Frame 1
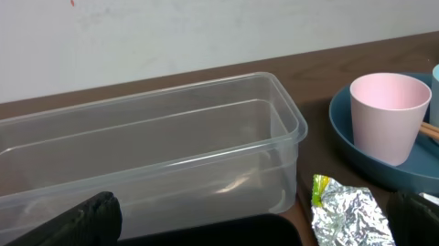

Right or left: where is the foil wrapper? right
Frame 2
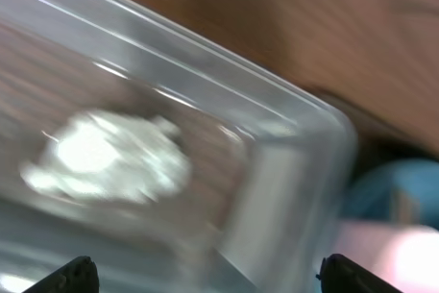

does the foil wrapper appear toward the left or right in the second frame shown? left
